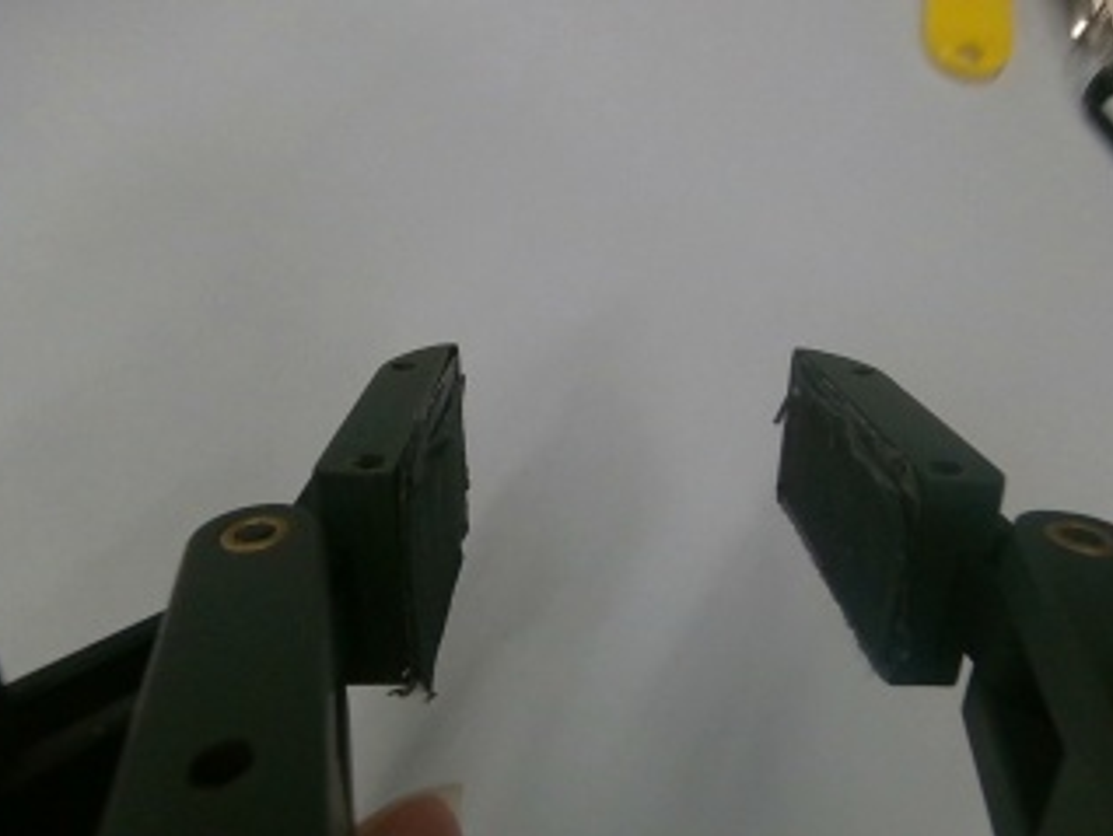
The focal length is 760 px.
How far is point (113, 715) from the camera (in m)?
0.067
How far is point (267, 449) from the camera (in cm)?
14.2
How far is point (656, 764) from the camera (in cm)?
13.3
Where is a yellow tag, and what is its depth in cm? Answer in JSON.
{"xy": [960, 33], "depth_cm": 18.8}
